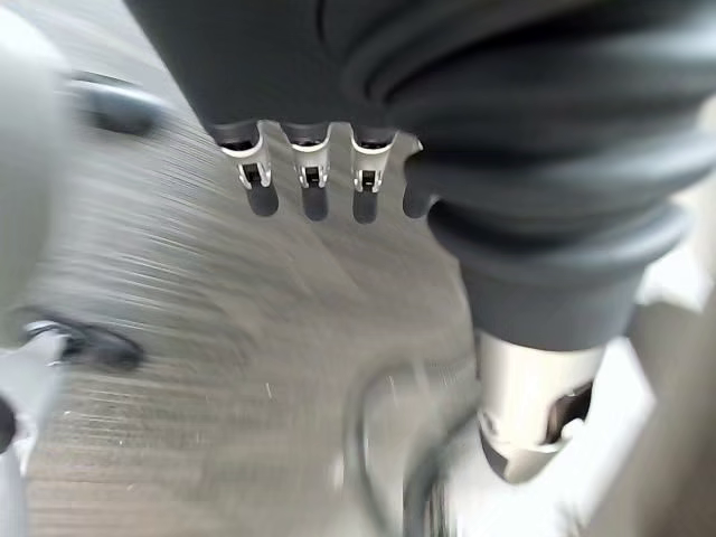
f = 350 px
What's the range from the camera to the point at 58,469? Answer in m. 0.630
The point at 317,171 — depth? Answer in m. 0.175
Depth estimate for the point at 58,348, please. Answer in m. 0.566
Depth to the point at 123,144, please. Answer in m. 0.523
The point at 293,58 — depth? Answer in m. 0.064
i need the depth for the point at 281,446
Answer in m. 0.841
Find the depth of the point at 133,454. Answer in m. 0.685
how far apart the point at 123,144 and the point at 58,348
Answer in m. 0.343
